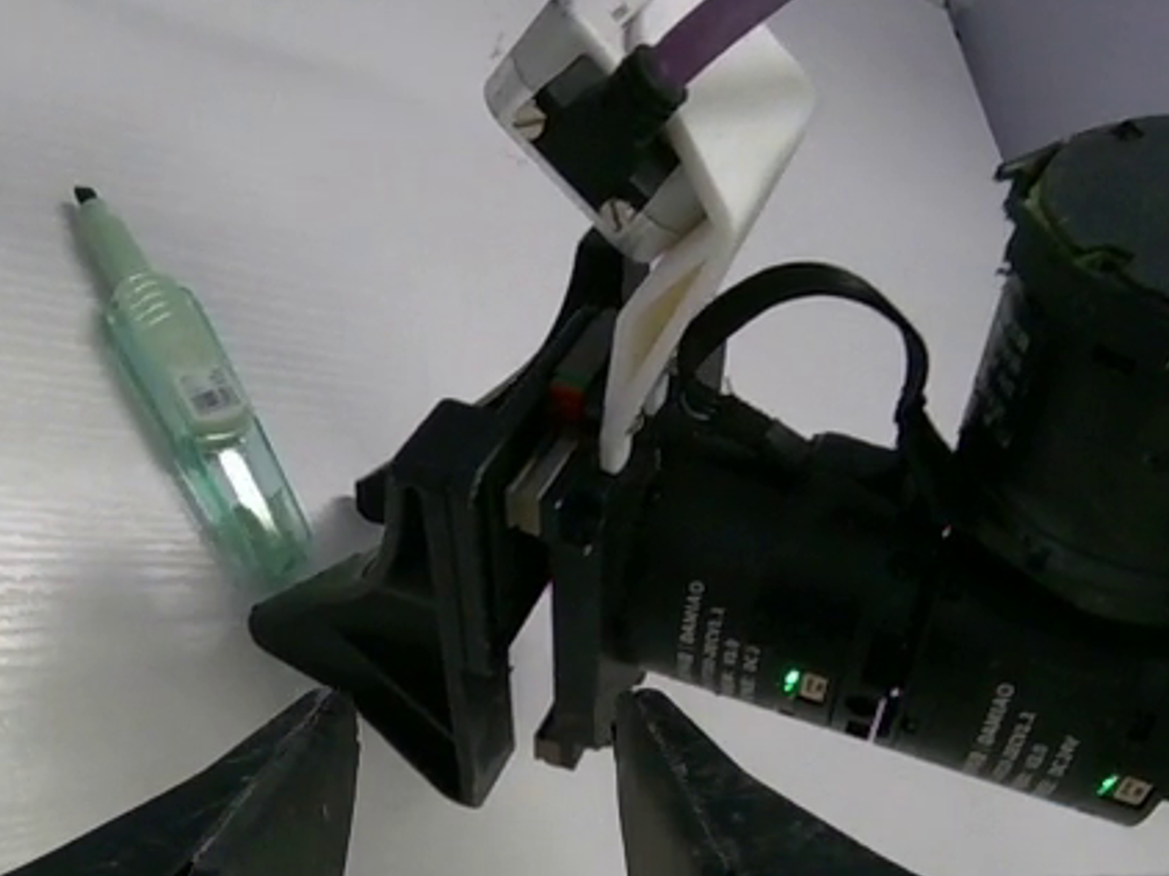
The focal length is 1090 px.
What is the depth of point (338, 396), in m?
0.33
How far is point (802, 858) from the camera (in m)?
0.09
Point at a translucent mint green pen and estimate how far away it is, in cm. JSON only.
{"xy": [181, 379], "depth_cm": 28.3}
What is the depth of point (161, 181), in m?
0.31
